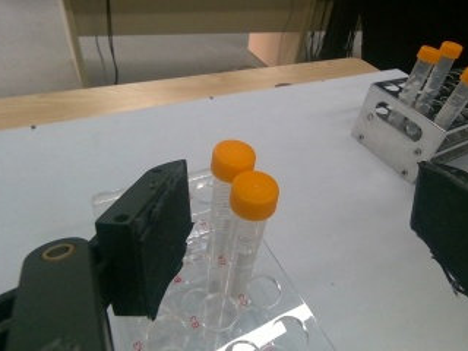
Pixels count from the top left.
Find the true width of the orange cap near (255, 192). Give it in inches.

~0.8in

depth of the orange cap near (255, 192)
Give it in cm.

~13.4cm

